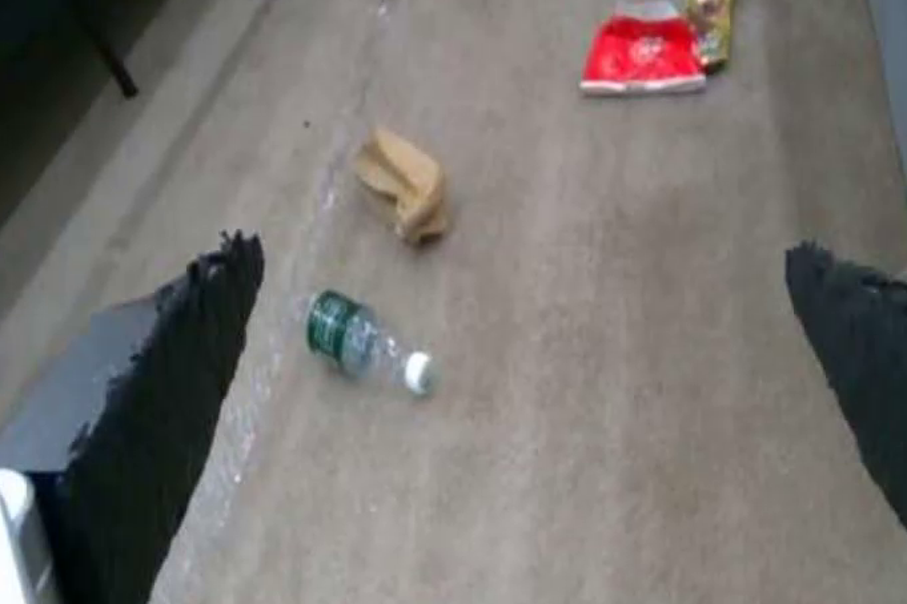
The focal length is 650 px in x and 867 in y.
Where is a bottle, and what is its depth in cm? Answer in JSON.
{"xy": [348, 331], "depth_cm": 70.9}
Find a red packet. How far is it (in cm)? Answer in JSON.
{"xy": [645, 45], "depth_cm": 89.5}
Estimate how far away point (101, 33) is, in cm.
123.6
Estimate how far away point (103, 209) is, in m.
1.084
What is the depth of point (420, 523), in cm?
62.9
